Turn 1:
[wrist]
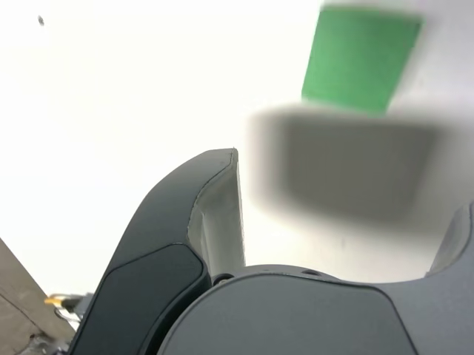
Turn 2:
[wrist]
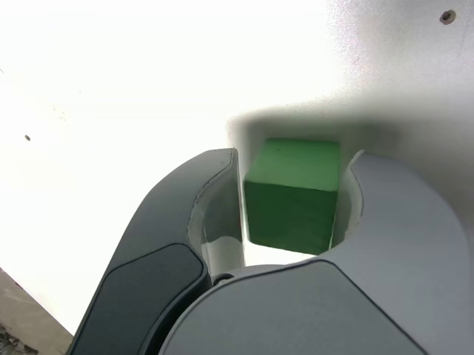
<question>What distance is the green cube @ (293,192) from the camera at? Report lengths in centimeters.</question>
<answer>11.1</answer>
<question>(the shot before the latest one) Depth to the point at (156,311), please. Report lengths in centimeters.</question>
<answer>6.1</answer>
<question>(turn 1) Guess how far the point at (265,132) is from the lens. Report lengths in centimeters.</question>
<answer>20.0</answer>
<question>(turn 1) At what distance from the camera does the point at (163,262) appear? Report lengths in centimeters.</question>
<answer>7.1</answer>
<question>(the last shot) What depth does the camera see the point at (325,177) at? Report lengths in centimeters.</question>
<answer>11.4</answer>
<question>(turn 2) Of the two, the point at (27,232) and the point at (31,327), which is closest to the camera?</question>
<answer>point at (27,232)</answer>
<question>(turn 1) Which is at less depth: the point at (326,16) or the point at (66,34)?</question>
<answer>point at (326,16)</answer>
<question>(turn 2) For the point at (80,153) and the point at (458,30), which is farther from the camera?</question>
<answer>point at (80,153)</answer>
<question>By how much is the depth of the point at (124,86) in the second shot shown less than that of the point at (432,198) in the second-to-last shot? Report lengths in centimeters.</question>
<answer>2.8</answer>
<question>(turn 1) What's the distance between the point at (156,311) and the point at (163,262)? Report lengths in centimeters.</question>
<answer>1.3</answer>
